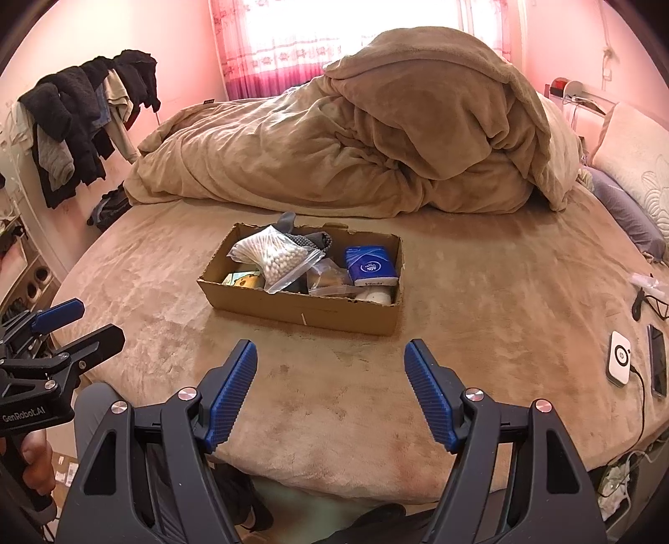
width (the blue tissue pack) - 5.8 centimetres
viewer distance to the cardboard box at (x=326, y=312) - 28.9 centimetres
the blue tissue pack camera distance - 31.6 centimetres
